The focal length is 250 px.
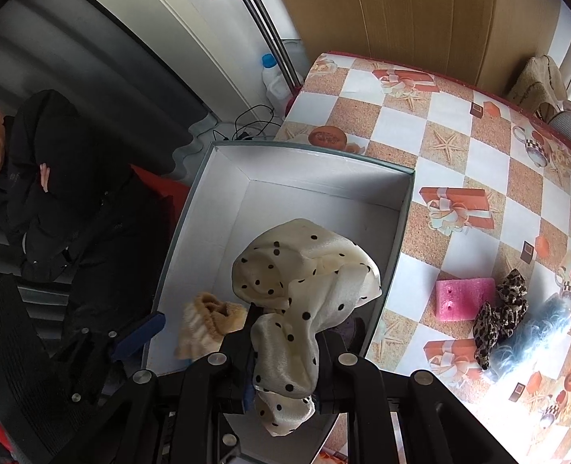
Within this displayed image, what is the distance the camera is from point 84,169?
389mm

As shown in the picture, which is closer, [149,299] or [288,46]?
[149,299]

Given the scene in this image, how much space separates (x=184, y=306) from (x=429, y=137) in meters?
0.366

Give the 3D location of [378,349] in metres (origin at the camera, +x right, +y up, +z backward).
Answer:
(0.100, -0.124, -0.230)

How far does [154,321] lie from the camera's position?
0.162 metres

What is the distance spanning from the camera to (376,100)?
0.978 feet

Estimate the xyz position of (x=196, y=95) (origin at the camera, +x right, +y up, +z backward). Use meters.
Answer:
(-0.401, 0.627, -0.958)

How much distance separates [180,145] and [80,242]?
2.567 feet

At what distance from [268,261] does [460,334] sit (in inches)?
9.50

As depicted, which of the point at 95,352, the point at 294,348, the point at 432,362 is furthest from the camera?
the point at 432,362

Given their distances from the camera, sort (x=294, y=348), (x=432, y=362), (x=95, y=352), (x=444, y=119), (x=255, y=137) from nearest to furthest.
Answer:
(x=294, y=348) < (x=95, y=352) < (x=432, y=362) < (x=444, y=119) < (x=255, y=137)

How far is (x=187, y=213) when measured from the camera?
237 millimetres

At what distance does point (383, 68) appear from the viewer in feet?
0.985

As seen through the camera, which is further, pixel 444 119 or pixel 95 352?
pixel 444 119

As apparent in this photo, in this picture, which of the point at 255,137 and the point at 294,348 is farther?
the point at 255,137

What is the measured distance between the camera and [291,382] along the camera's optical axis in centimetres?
7.4

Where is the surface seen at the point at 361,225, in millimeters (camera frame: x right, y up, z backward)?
(85, 8, -267)

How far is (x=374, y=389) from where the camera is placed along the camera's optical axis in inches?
2.31

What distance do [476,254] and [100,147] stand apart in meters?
0.733

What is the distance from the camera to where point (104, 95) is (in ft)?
2.023

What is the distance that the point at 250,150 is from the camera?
0.239 m

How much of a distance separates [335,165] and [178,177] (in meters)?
1.093

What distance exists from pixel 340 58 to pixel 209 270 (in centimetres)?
38.4
